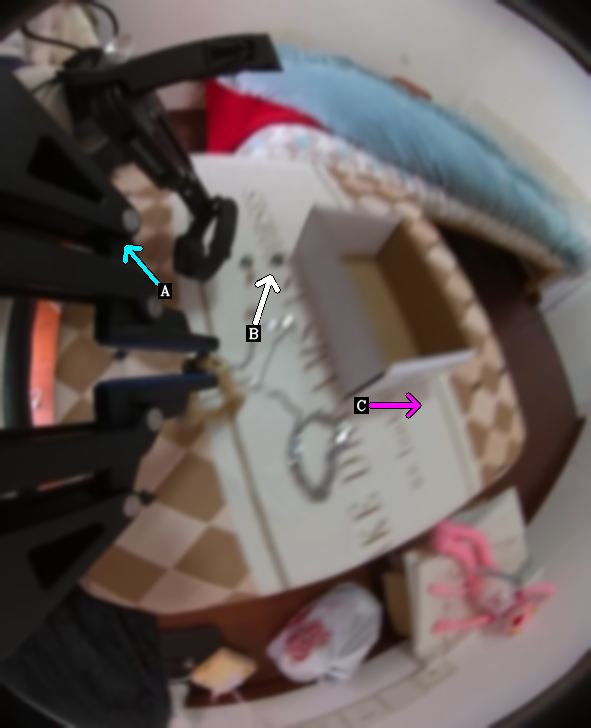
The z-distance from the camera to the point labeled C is 26.9 centimetres.
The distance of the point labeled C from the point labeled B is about 20.7 centimetres.
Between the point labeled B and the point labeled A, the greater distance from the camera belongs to the point labeled B.
